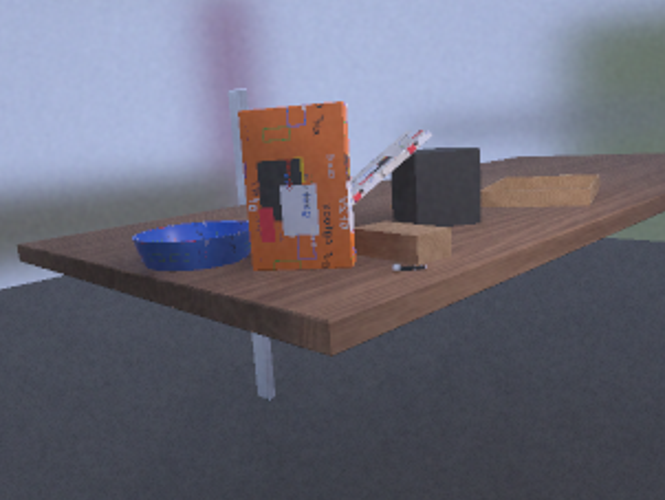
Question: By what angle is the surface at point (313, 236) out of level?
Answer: 90°

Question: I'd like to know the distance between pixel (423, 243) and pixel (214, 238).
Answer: 23 centimetres

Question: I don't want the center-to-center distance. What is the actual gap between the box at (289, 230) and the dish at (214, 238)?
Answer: 3 centimetres

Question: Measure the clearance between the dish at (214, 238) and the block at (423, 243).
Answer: 12 centimetres

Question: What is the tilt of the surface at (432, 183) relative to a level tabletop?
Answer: 90°

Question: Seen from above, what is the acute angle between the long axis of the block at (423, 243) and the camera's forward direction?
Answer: 39°

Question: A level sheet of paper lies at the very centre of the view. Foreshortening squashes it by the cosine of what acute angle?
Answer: 79°

